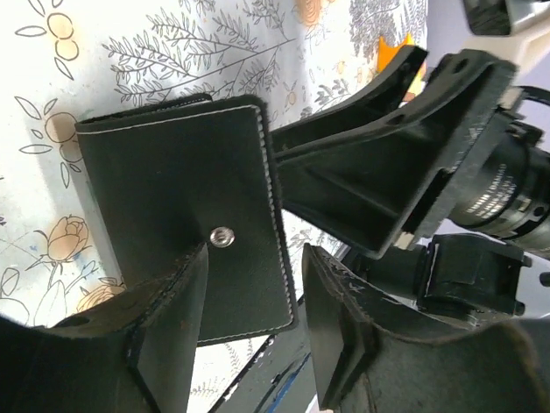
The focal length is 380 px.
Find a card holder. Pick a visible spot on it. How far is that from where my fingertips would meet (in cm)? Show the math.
Where the fingertips would meet: pixel (256, 254), depth ≈ 14.9 cm
Card holder: pixel (179, 153), depth ≈ 13.6 cm
Forward = object depth - fingertip depth = 13.6 - 14.9 = -1.3 cm
Right of the fingertips ≈ -2.8 cm
Down from the fingertips ≈ -3.8 cm
Straight-line distance = sqrt(forward^2 + right^2 + down^2) = sqrt((-1.3)^2 + (-2.8)^2 + (-3.8)^2) = 4.9 cm
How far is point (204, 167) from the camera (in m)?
0.138
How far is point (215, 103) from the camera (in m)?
0.130
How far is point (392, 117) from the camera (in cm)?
16.8
